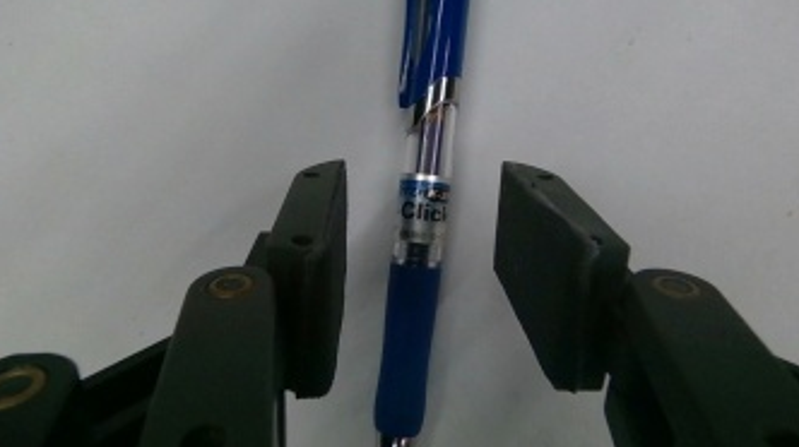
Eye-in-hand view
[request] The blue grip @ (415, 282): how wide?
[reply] 1.0 cm
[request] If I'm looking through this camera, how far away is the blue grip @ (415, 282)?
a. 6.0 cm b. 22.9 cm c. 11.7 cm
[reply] c.
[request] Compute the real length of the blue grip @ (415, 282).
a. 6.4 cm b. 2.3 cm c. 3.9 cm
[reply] c.
